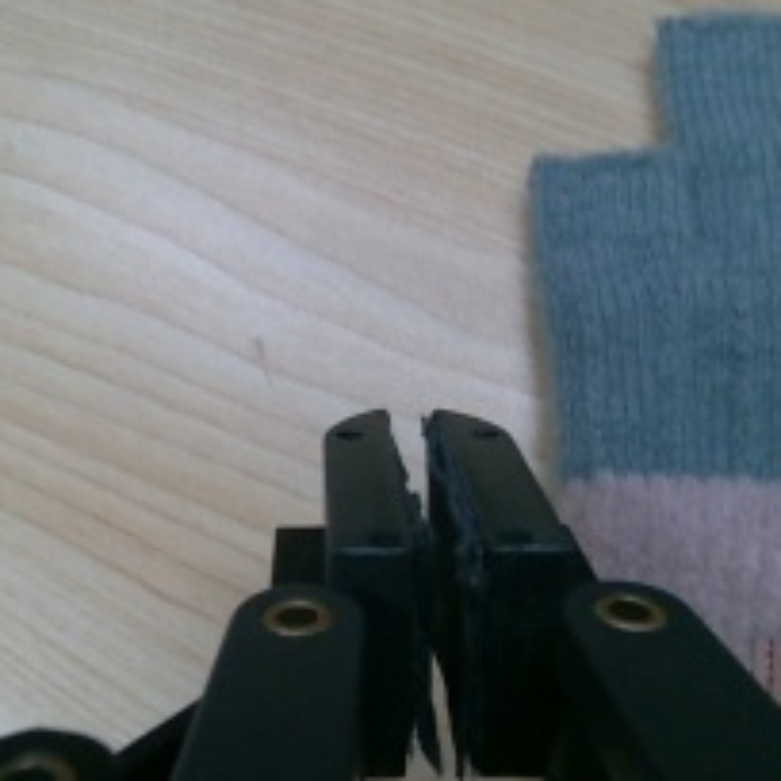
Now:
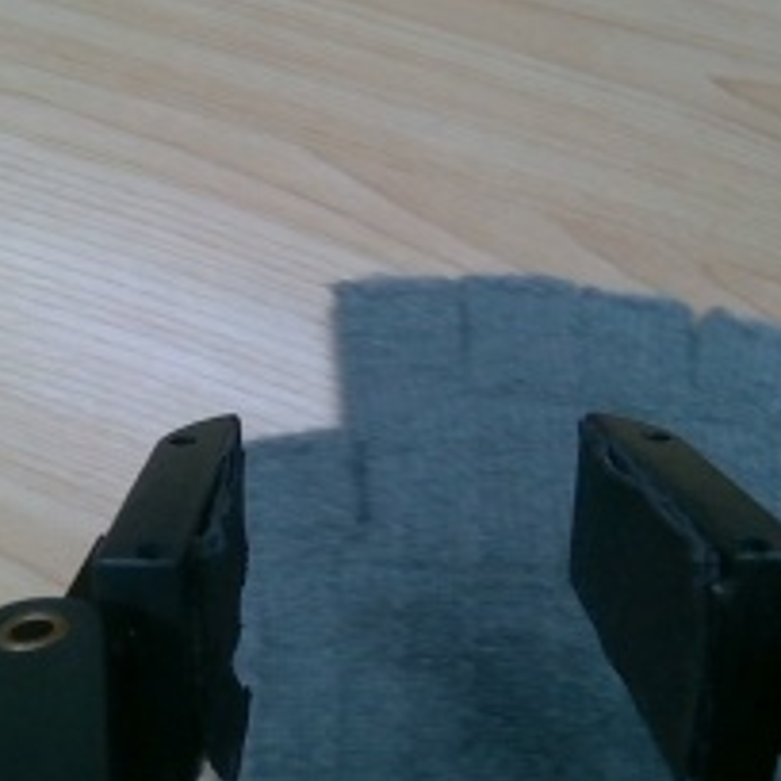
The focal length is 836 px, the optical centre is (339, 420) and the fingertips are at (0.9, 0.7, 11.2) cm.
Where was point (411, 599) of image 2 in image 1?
[754, 303]
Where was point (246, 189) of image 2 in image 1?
out of view
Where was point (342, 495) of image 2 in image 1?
[680, 209]
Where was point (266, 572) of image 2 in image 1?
[600, 276]
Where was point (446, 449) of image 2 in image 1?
out of view
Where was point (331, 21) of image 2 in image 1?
out of view
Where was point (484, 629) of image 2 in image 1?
out of view
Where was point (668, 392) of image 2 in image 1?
out of view
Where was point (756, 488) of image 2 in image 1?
out of view
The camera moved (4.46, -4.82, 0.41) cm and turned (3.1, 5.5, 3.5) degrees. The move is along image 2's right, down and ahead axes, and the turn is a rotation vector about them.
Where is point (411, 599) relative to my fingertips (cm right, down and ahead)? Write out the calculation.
In image 1: (754, 303)
Lens distortion: small
With the camera's turn undone = (754, 303) rotated by (-3.1, -5.5, -3.5) degrees = (650, 331)
Shift in y = 331 - 599 = -268 px
Pixels from centre = 331 - 420 = -89 px
Depth = (focal length * move down - pixels from centre * move ahead) / shift = (836 * (-4.82) - (-89) * 0.41) / (-268) = (-4029.52 - (-36.49)) / (-268) = -3993.03 / (-268) = 14.9 cm
Right of the camera = (x - centre x) * depth / focal length = (411 - 339) * 14.9 / 836 = 1.3 cm
Down from the camera = (y - centre y) * depth / focal length = (599 - 420) * 14.9 / 836 = 3.2 cm
Offset = (right, down, depth) - fingertips = (1.3, 3.2, 14.9) - (0.9, 0.7, 11.2) = (0.4, 2.5, 3.7) cm
Between the fingers? no
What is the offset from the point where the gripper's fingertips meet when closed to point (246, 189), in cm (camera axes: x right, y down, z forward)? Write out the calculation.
In image 1: out of view, so can't triangulate
Depth ≈ 19.0 cm
Right of the camera = (x - centre x) * depth / focal length = (246 - 339) * 19.0 / 836 = -2.1 cm
Down from the camera = (y - centre y) * depth / focal length = (189 - 420) * 19.0 / 836 = -5.2 cm
Offset = (right, down, depth) - fingertips = (-2.1, -5.2, 19.0) - (0.9, 0.7, 11.2) = (-3.0, -5.9, 7.8) cm
Between the fingers? no
